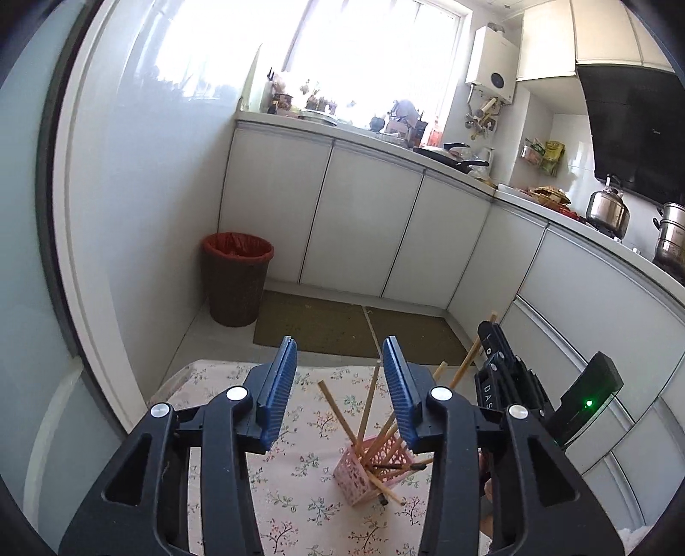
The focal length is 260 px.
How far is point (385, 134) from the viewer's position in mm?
1375

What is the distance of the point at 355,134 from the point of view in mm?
921

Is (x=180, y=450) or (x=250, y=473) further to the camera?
(x=250, y=473)

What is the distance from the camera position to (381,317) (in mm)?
1297

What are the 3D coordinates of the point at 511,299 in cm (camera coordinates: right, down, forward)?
(70.2, 8.3, 93.7)

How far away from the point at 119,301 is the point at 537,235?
1.316 meters

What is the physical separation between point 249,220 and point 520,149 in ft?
5.272

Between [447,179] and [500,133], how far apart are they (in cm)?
89.7

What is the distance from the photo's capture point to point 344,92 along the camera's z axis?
4.402 ft

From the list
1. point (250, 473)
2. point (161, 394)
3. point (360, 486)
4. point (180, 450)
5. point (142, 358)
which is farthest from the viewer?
point (142, 358)

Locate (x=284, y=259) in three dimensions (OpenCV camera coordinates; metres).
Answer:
(-0.256, -0.088, 1.148)

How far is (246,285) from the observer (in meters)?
0.882

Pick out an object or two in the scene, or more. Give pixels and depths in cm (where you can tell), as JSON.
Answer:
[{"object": "small pink lattice holder", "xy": [362, 475], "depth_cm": 25.7}, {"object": "floral cloth", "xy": [300, 492], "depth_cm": 28.6}, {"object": "bench", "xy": [223, 385]}]

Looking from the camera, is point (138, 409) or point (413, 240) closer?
point (138, 409)

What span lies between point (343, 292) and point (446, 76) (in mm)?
1654

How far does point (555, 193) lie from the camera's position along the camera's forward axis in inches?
39.84

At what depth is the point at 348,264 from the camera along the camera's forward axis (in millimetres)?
1198

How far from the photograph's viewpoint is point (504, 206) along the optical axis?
1.041 metres
